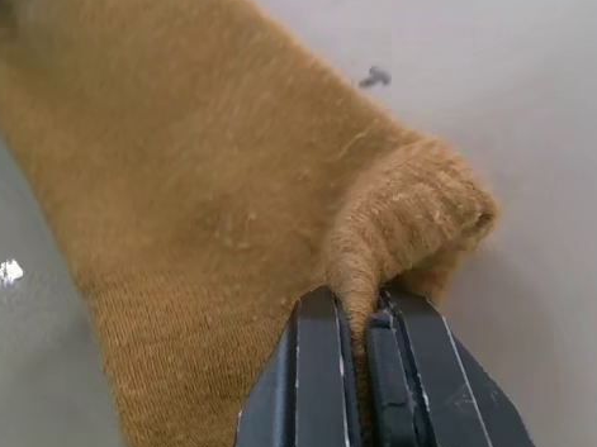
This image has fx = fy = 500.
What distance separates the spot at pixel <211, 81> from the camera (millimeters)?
Its depth is about 126 mm.
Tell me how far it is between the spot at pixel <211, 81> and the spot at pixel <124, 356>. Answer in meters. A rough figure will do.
Straight line: 0.07 m.
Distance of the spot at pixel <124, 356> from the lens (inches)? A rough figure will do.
The depth is 4 in.
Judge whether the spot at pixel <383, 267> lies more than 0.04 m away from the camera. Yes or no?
Yes.
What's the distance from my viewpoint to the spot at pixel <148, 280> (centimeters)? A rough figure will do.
It's 11 cm away.
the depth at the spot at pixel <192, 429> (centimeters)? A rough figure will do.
Around 9 cm.
